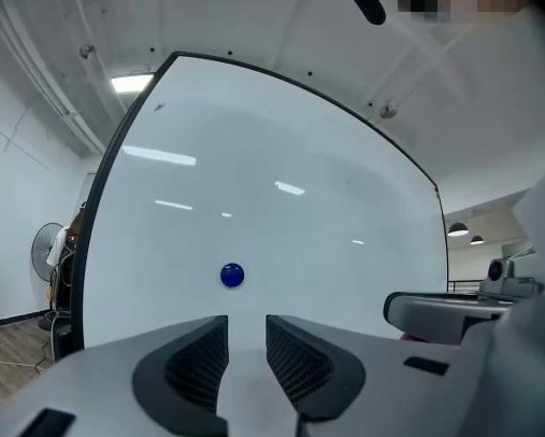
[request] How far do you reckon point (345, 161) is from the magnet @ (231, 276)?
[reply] approx. 32.5cm
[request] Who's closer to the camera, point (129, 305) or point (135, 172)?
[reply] point (129, 305)
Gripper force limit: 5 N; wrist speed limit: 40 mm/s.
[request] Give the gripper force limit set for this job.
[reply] 5 N
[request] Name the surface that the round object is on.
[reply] A whiteboard
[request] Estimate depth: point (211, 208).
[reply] approx. 20.5cm
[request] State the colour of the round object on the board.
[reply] The round object is dark blue.
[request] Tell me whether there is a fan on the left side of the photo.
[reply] Yes, there is a fan on the left side.
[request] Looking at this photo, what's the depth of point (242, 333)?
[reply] approx. 17.6cm
